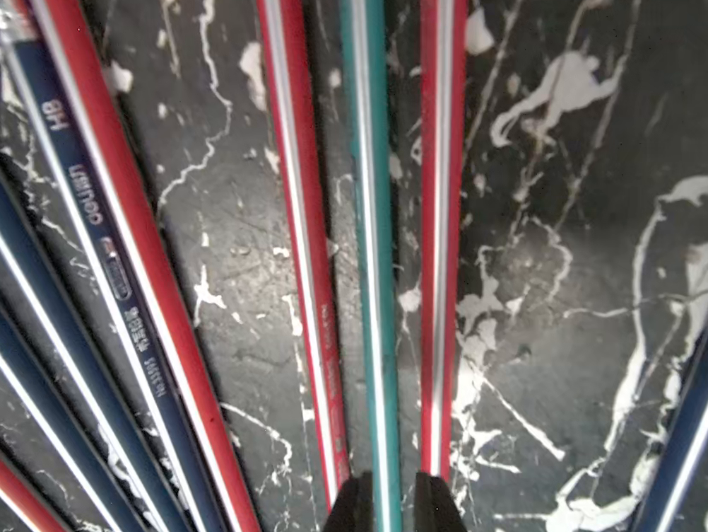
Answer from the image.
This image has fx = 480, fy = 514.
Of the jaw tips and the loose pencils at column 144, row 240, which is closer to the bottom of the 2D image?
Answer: the jaw tips
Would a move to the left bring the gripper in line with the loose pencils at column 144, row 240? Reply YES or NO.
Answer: YES
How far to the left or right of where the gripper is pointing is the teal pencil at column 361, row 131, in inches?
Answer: 0.3 left
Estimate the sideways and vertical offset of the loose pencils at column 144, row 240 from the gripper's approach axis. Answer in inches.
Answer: 2.1 left; 1.6 up
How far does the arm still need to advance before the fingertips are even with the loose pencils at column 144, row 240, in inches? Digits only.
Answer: 1.1
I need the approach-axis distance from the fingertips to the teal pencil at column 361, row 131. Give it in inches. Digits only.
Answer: 0.8
